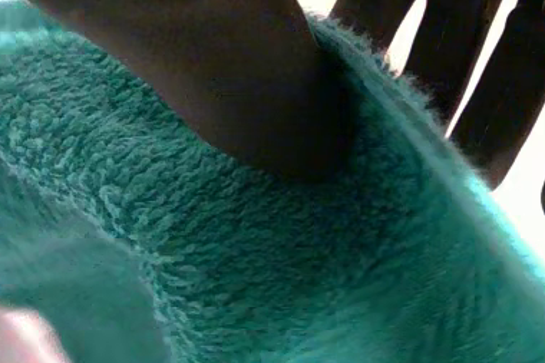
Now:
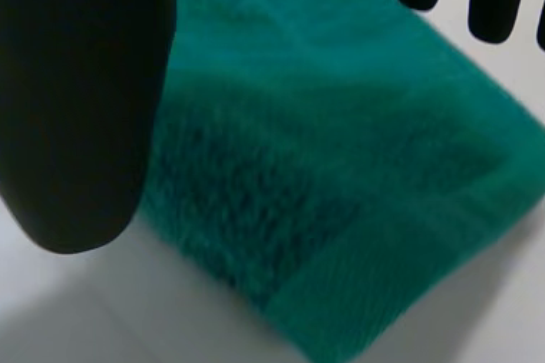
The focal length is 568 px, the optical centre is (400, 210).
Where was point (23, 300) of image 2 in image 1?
out of view
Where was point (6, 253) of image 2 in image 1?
out of view
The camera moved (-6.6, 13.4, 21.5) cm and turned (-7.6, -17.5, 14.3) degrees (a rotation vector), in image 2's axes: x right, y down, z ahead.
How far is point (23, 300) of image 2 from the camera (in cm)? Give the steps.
Match in image 1: out of view, so can't triangulate
Estimated depth ≈ 11.0 cm
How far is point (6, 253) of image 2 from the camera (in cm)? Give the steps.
Match in image 1: out of view, so can't triangulate
Estimated depth ≈ 11.4 cm
